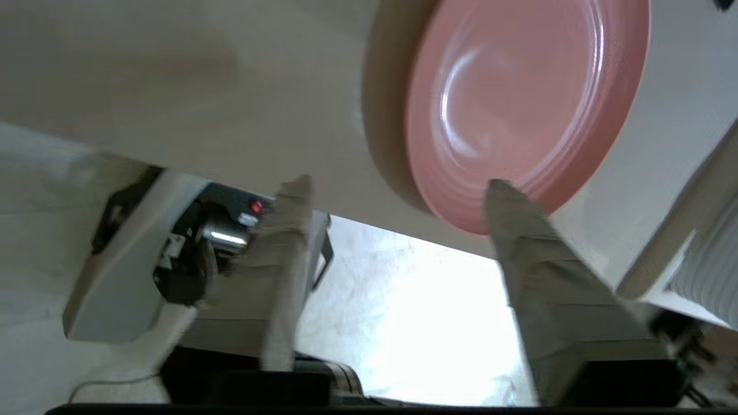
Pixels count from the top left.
From the plate located at x=519, y=104 to the point at x=618, y=277 it is 33.6 cm.
distance from the point at x=107, y=377 to the point at x=25, y=101 is roughly 145.6 cm
The camera sees the plate located at x=519, y=104 at a depth of 25.6 cm.
The camera sees the point at x=542, y=97 at a depth of 26.1 cm.
Of the point at x=618, y=277 and the point at x=107, y=377, the one farther from the camera is the point at x=107, y=377.
The difference in camera distance, the point at x=111, y=376 minus the point at x=256, y=17, is 107.2 cm.
